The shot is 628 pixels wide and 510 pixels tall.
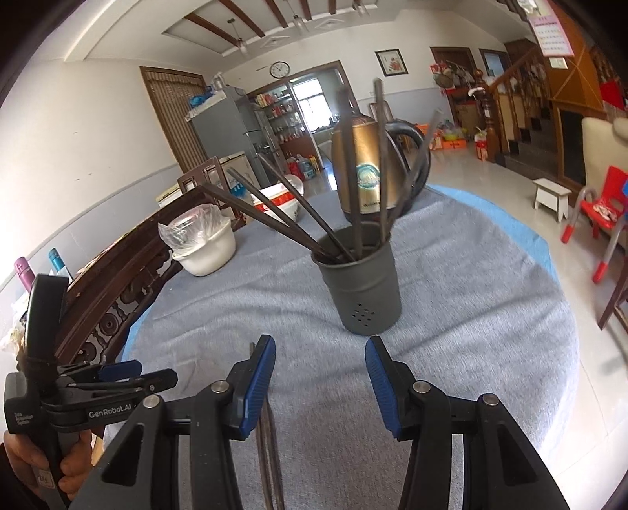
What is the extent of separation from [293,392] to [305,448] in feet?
0.211

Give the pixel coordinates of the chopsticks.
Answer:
(282, 214)

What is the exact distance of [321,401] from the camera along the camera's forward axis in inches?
8.32

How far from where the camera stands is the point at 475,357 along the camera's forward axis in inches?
7.05

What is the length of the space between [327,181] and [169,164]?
7.620 feet

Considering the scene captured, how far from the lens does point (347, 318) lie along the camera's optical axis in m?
0.257

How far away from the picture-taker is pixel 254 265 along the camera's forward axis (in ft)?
1.652

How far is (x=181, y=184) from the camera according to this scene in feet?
4.925

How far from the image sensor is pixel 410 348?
0.221 metres

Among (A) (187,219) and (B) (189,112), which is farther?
(B) (189,112)

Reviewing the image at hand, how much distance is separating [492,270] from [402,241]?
163 millimetres

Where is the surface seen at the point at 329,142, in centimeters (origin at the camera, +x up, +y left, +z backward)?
(27.0, -2.4, -43.2)

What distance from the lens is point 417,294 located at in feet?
0.922

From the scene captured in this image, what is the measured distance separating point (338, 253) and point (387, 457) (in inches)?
8.34

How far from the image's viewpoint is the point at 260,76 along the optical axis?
127.66 inches

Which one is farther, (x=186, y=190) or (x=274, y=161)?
(x=274, y=161)

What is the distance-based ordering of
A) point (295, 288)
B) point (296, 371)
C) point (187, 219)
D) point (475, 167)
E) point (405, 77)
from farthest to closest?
point (405, 77), point (475, 167), point (187, 219), point (295, 288), point (296, 371)

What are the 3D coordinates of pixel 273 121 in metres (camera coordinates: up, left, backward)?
(2.930, 0.832, -3.820)
